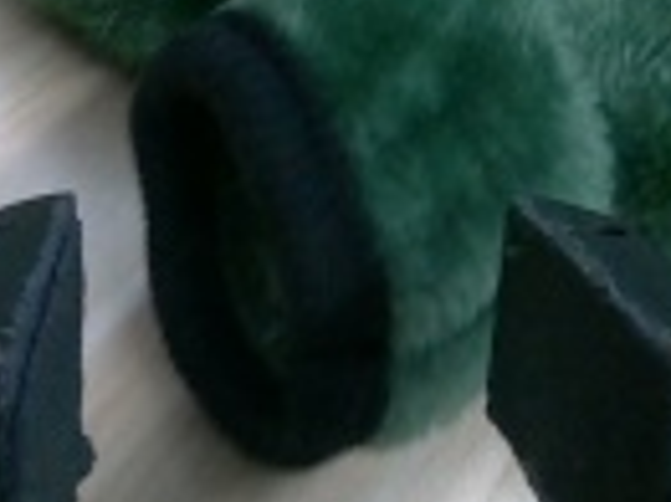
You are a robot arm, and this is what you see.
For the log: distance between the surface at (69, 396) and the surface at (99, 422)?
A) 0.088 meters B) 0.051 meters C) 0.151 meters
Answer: B
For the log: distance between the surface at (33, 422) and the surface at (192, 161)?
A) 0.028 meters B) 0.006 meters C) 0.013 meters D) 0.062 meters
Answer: D
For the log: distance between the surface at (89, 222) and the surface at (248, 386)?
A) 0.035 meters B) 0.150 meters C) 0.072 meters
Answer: A
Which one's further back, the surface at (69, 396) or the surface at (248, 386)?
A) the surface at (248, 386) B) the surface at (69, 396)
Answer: A
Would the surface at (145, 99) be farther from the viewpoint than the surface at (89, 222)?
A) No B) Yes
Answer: A
